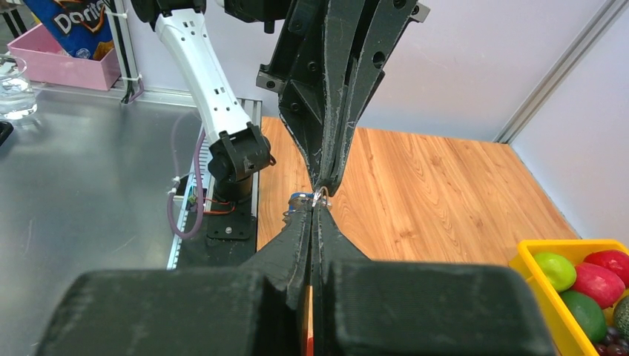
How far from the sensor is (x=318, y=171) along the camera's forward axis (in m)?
0.172

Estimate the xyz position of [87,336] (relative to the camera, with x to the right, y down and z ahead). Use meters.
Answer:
(-0.022, 0.015, 0.030)

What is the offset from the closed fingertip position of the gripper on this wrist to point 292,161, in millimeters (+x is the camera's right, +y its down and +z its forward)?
(-34, -50, 535)

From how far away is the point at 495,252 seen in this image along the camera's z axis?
0.623 m

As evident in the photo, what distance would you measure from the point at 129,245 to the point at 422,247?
0.500 meters

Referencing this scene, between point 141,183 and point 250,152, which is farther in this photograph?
point 141,183

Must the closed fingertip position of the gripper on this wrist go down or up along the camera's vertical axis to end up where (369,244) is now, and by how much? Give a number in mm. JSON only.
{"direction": "down", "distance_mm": 106}

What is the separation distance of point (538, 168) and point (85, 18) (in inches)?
43.92

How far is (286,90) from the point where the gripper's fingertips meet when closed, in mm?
95

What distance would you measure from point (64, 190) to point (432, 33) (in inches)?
30.98

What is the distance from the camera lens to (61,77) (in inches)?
26.89

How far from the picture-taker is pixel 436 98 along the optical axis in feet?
2.734

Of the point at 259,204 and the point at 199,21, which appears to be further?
the point at 259,204

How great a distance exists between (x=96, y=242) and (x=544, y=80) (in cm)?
104.8

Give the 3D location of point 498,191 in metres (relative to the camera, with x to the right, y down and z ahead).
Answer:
(0.447, 0.037, 0.757)

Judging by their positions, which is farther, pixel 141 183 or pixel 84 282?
pixel 141 183

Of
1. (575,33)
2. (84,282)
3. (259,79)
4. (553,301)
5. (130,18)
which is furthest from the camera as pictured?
(575,33)

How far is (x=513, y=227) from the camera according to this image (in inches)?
26.85

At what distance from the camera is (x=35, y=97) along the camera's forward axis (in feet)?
2.152

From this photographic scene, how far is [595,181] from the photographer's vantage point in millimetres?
698

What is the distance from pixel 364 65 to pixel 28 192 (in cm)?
59.6

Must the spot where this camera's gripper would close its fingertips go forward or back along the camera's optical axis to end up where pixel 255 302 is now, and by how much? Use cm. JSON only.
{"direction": "back", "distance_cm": 11.4}

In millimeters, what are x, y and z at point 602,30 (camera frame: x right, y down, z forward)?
(656, -327, 712)

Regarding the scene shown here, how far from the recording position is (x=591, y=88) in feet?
2.378

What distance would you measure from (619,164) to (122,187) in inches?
38.57

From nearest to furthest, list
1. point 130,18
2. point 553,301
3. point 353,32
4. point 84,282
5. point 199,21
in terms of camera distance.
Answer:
1. point 84,282
2. point 353,32
3. point 199,21
4. point 553,301
5. point 130,18

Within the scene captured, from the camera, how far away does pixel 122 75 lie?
699 millimetres
